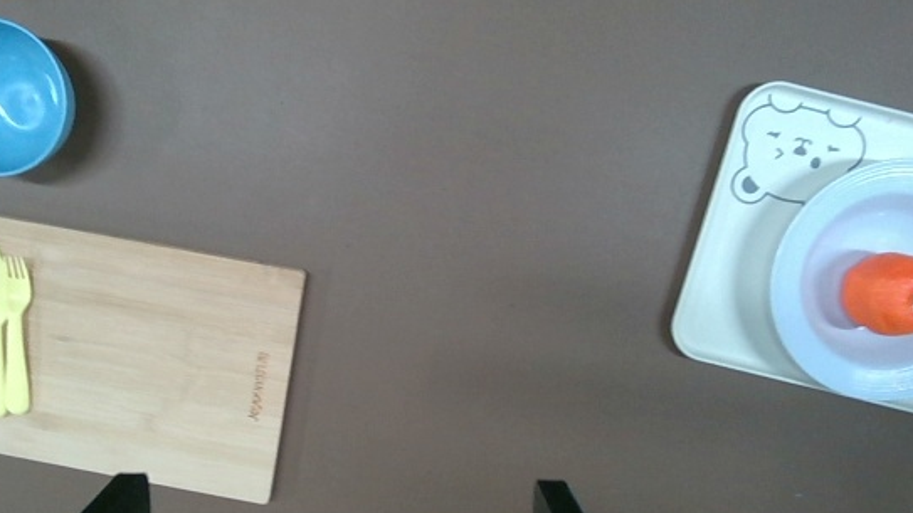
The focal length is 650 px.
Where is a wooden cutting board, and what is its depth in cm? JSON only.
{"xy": [160, 345], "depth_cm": 63.1}
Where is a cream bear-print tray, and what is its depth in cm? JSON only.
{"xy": [799, 137], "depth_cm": 59.5}
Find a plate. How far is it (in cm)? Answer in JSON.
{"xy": [861, 216], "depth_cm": 60.4}
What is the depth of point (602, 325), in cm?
62.8
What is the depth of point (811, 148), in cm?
59.6
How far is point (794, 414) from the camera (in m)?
0.634
